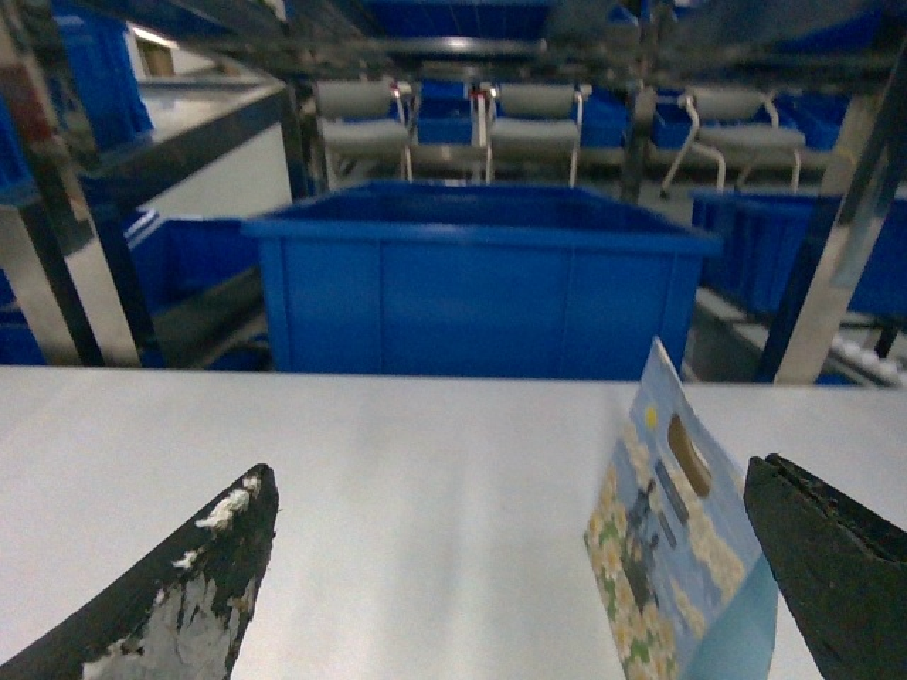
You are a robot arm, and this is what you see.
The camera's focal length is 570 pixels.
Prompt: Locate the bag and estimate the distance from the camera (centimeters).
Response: [678, 565], 25.7 cm

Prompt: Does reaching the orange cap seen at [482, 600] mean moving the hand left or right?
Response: No orange cap visible.

